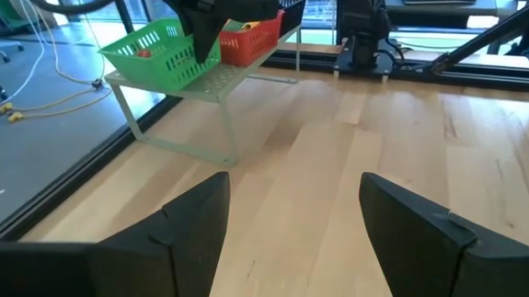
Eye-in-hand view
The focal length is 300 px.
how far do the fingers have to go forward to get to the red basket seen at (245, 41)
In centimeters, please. Approx. 35.3 cm.
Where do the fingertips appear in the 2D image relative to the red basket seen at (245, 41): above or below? Below.
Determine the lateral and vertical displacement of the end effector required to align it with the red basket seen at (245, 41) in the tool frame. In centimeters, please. Left 4.3 cm, up 3.4 cm.
